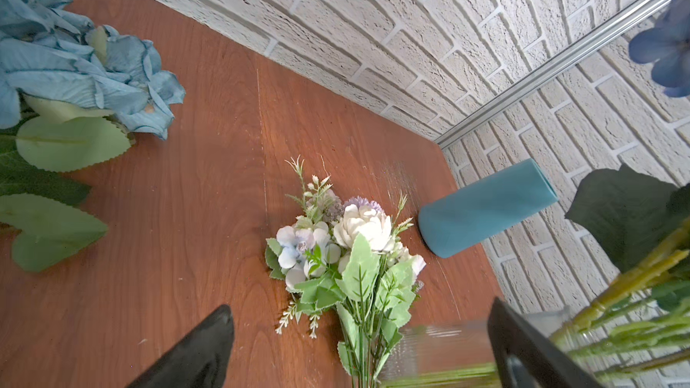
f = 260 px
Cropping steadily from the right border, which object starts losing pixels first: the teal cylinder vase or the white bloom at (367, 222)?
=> the teal cylinder vase
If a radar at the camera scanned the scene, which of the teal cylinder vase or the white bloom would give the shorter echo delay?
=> the white bloom
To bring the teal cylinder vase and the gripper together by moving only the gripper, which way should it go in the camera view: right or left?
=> right
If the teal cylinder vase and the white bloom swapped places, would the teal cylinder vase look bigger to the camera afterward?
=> yes
